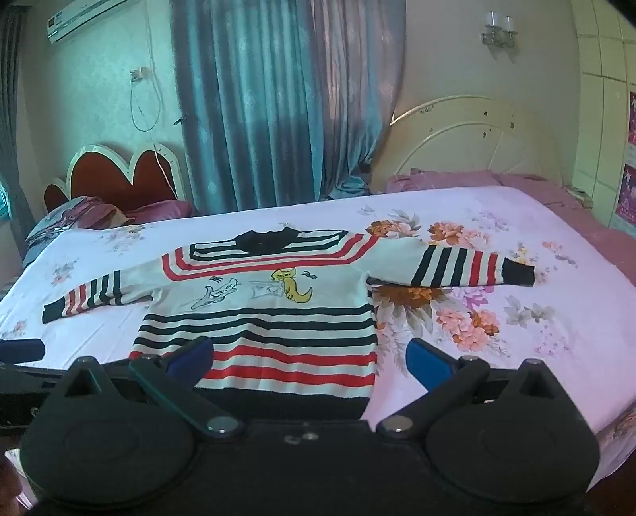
The camera sees point (412,205) at a depth of 83.0 cm.
Seen from the camera, of point (311,493) and point (546,135) the further one is point (546,135).
The distance of point (557,303) from point (412,205) is about 51.4 cm.
The estimated distance from point (540,307) to point (311,493) is 57.4 cm.
The camera is separated from point (557,303) by 42.5 cm.
The camera's distance to point (422,67) comes out to 151.1 cm.
From where the picture was taken, point (330,87) is about 154.9 cm away.
